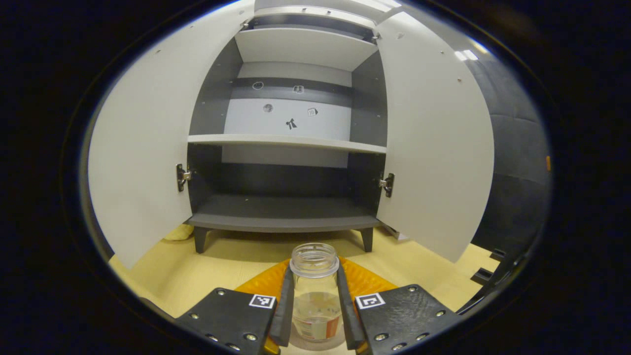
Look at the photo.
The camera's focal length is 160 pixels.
Q: Would you say the surface at (221,284) sits under 17 cm away from the camera? Write 1 for yes and 0 for no.
A: 0
Q: Quick one: the surface at (202,96) or the surface at (223,79), which is farther out from the camera?
A: The surface at (223,79), by depth.
Q: Checking: how far is the grey cabinet at (286,217) from my camera right now?
A: I'd estimate 38.2 cm.
